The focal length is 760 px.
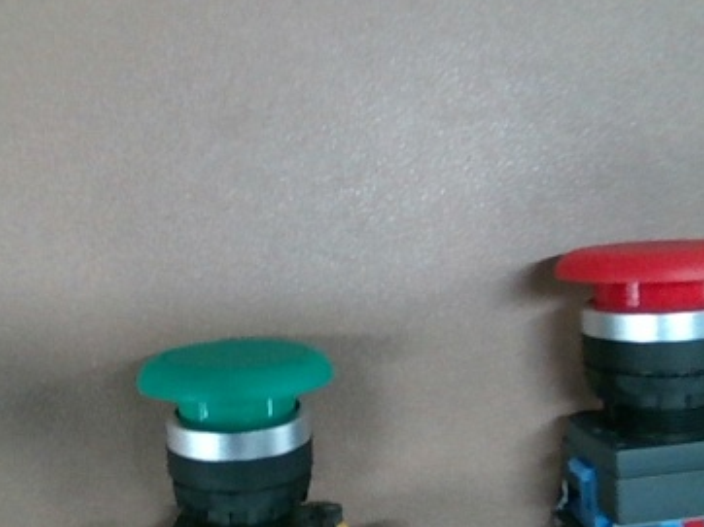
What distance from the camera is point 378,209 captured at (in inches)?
6.59

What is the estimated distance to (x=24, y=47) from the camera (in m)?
0.160

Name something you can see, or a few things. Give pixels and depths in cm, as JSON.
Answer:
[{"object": "red button", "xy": [664, 440], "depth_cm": 14.8}, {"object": "green button", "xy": [240, 491], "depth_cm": 14.1}]

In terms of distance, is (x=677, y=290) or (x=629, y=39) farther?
(x=629, y=39)

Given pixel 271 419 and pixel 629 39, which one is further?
pixel 629 39

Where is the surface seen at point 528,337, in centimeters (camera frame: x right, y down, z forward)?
(3.9, 1.7, 17.1)

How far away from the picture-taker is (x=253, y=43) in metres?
0.165

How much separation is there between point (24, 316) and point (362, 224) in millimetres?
77

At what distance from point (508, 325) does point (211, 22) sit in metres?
0.093

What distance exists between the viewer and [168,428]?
0.143 m

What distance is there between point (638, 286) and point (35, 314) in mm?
125

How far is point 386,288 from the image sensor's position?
0.550 ft

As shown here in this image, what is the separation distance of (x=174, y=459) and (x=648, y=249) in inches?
4.03

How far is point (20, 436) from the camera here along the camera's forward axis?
6.28 inches

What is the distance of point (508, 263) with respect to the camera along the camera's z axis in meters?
0.170

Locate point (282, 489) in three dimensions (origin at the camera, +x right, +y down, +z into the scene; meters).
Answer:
(-0.014, 0.044, 0.144)

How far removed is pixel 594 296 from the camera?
0.563ft

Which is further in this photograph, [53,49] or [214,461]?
[53,49]
